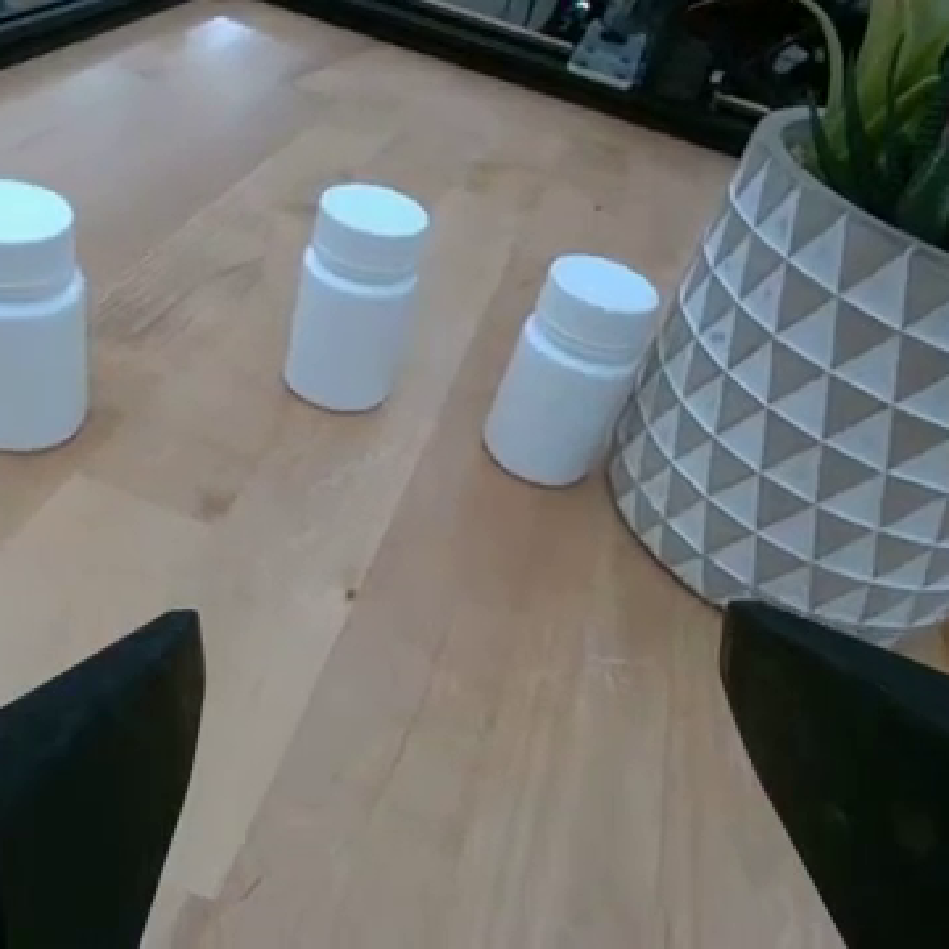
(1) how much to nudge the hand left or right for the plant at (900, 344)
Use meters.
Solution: right by 0.116 m
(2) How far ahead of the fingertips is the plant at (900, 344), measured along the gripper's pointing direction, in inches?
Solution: 4.3 in
